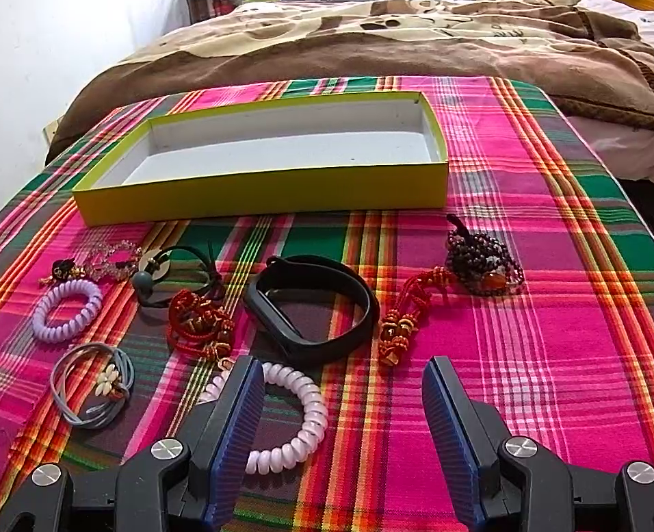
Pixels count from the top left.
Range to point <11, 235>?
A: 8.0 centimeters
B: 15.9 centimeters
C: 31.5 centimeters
C
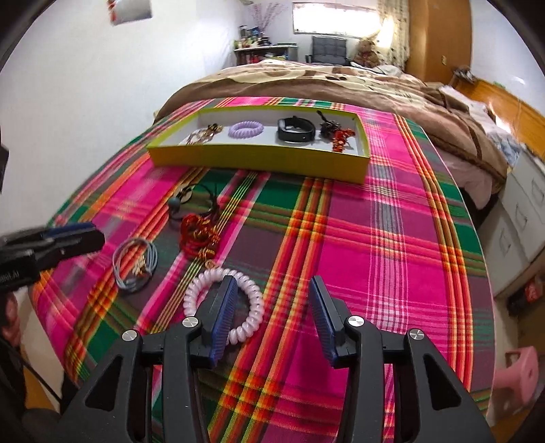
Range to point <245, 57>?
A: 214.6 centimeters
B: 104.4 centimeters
A
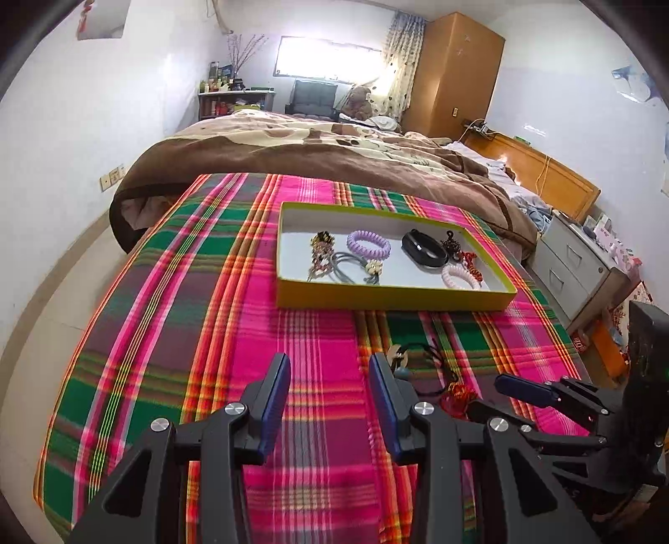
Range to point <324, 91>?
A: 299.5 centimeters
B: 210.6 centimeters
B
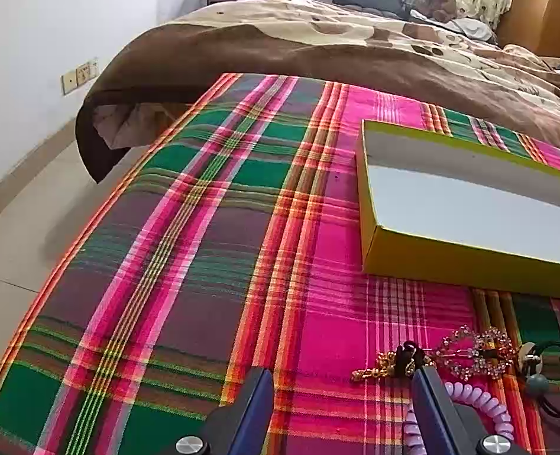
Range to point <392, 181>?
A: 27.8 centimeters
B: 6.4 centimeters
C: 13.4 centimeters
A
